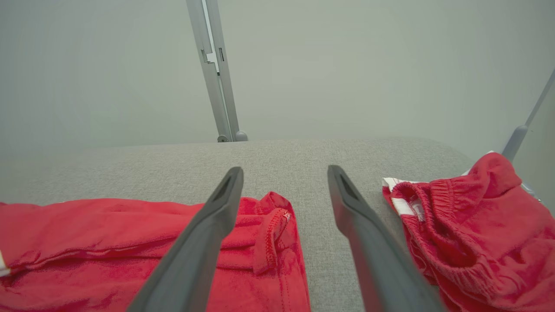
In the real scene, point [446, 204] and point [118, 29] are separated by 31.5 in, point to point.
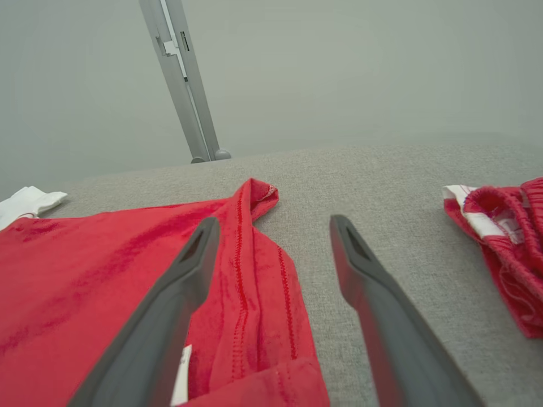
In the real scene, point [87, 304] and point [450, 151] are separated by 14.9 in, point to point.
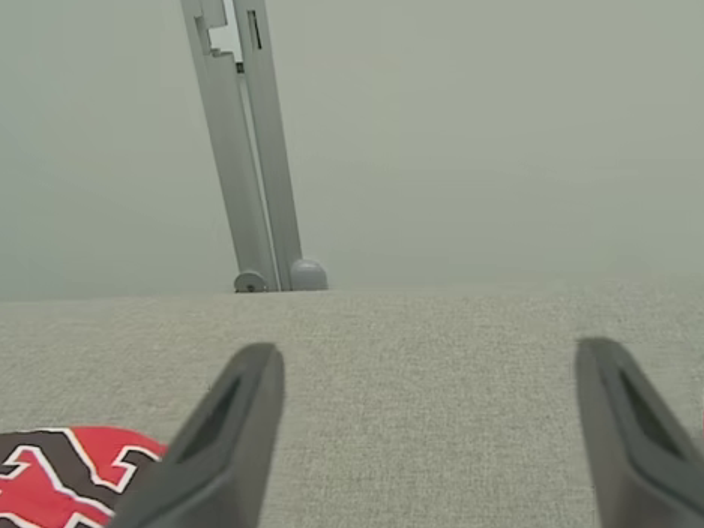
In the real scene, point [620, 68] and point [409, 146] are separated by 8.4 in, point to point.
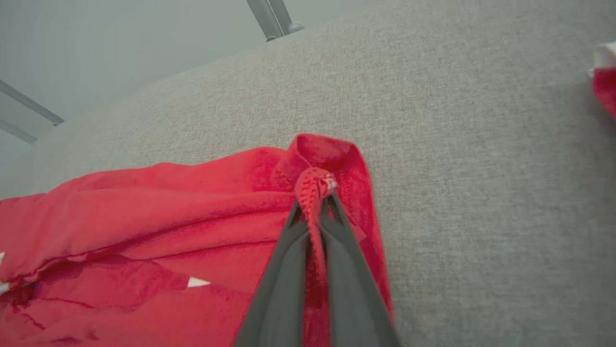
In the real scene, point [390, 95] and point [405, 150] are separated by 1.8 in, point to point.
